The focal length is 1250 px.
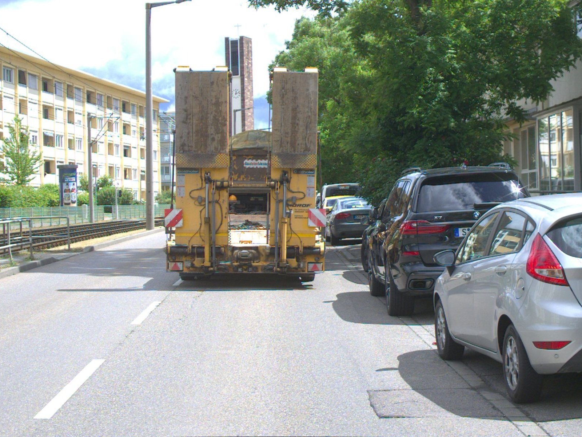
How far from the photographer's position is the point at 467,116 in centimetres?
2925

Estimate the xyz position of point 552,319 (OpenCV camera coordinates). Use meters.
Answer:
(1.76, 0.68, 8.42)

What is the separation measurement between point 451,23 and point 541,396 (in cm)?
2130

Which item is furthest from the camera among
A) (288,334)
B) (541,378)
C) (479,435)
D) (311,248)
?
(311,248)

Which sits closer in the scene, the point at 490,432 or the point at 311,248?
the point at 490,432

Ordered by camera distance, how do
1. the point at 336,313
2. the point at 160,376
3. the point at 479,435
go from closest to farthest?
the point at 479,435 → the point at 160,376 → the point at 336,313

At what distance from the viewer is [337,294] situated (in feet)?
62.1

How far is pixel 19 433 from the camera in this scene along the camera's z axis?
26.3 feet

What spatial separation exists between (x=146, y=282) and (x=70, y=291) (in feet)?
7.10

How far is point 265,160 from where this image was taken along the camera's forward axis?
1198 inches

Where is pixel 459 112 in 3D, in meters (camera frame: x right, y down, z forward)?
(3.78, -2.36, 27.97)

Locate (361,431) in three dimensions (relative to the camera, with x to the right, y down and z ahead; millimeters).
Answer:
(465, 1401, 8285)

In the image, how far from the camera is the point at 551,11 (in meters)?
27.3

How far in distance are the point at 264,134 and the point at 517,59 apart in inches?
251

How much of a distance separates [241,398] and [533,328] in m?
2.25

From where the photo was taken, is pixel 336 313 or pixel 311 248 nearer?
pixel 336 313

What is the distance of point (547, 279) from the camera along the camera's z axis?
850 cm

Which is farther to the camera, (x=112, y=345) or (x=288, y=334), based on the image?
(x=288, y=334)

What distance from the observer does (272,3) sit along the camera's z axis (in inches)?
1166

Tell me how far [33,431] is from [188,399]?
5.23 feet

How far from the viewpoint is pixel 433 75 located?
90.6 ft

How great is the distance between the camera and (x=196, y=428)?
8146 millimetres

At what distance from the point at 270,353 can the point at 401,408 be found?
3124 mm
